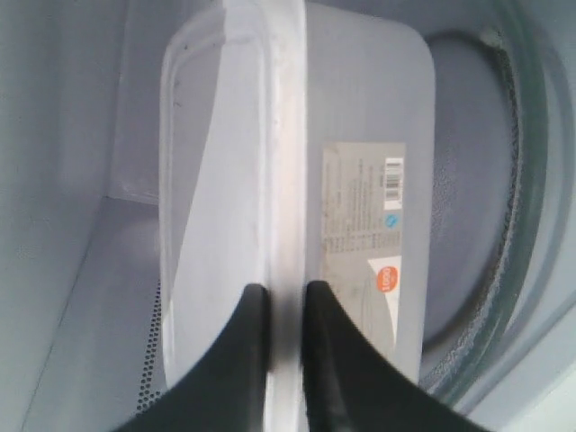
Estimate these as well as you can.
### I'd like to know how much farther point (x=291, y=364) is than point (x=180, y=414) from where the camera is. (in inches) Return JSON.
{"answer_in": 1.4}

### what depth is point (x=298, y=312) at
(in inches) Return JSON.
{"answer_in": 3.9}

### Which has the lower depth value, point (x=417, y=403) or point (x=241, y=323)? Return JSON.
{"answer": "point (x=417, y=403)"}

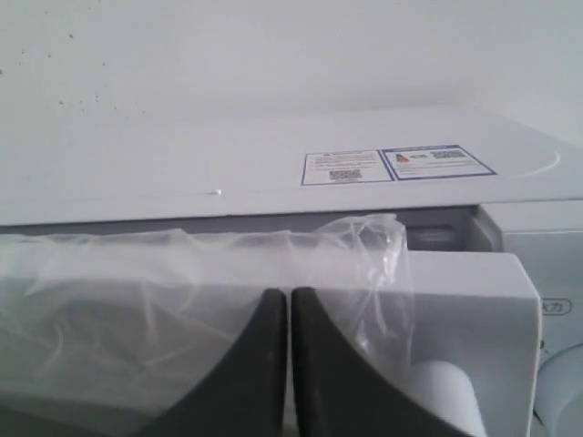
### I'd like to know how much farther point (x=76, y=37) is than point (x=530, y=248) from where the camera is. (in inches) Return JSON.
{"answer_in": 11.3}

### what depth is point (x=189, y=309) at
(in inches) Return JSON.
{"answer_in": 5.1}

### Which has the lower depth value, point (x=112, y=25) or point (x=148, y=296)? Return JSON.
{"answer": "point (x=148, y=296)"}

